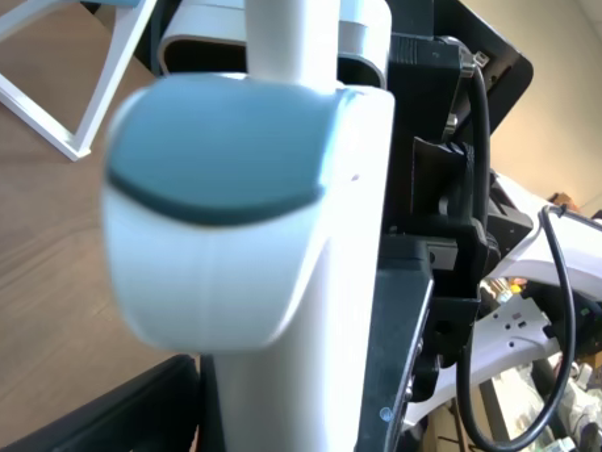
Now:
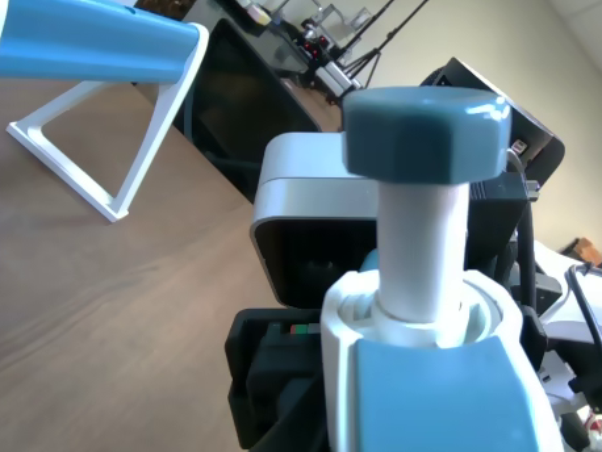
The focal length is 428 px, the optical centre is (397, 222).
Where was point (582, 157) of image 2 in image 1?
[568, 109]
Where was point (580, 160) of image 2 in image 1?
[564, 113]
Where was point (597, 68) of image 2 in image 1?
[588, 19]
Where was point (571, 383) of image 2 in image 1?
[545, 328]
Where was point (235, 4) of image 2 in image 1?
out of view
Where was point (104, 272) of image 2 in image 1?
[67, 213]
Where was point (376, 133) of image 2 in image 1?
moved
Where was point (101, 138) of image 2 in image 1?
[58, 70]
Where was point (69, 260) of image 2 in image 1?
[27, 199]
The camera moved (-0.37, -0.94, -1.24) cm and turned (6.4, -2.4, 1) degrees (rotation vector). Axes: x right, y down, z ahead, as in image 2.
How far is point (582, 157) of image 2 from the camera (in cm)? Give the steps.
In image 1: (568, 109)
Lens distortion: small
With the camera's turn undone = (568, 109) rotated by (-6.4, 2.4, -1) degrees = (583, 154)
Disparity in y = 154 - 157 = -3 px, too small to triangulate
Depth ≈ 484.9 cm
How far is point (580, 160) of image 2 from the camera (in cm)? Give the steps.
In image 1: (564, 113)
Lens distortion: small
With the camera's turn undone = (564, 113) rotated by (-6.4, 2.4, -1) degrees = (579, 158)
Disparity in y = 158 - 160 = -2 px, too small to triangulate
Depth ≈ 485.3 cm
